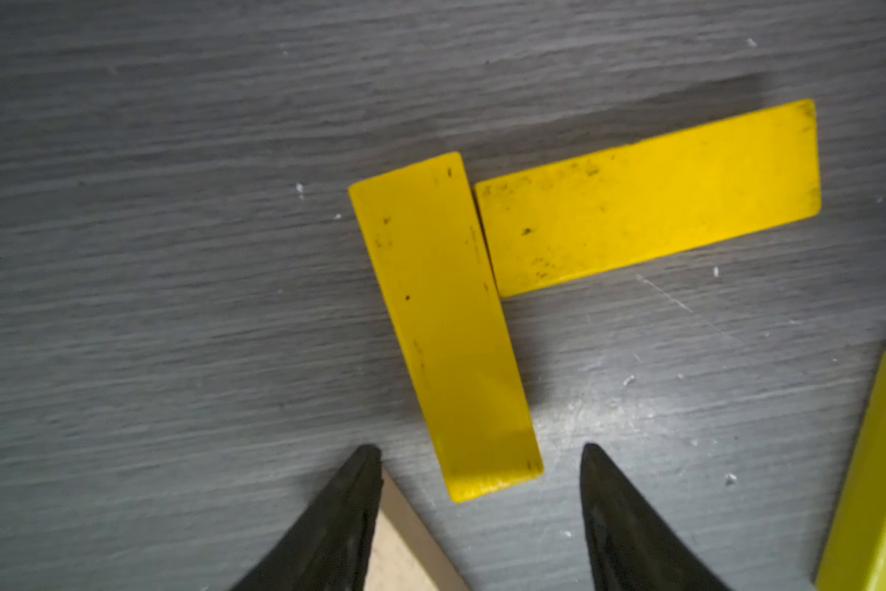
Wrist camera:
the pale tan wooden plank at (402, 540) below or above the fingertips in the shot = below
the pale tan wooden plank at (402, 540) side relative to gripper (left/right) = left
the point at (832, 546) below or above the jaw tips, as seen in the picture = below
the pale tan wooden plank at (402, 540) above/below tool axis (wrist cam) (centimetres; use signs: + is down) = 2
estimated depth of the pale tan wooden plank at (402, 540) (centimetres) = 10
